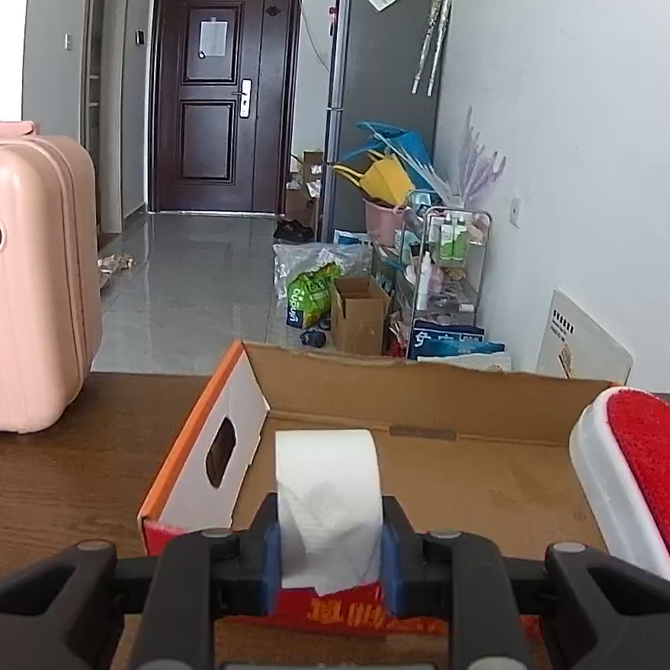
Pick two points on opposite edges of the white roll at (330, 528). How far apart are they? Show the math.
Actual size ≈ 4.0 cm
Opposite edges: (325, 431), (334, 591)
Size in the image = √((334 − 325)² + (591 − 431)²) = 160 px
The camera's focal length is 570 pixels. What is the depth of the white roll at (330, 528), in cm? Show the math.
Depth = focal length × actual size ÷ size in the image = 570 × 4.0 ÷ 160 = 14.2 cm
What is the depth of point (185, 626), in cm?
6.9
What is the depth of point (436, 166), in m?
2.68
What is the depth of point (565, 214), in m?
1.40
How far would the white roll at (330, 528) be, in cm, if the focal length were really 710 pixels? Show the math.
Depth = focal length × actual size ÷ size in the image = 710 × 4.0 ÷ 160 = 17.8 cm
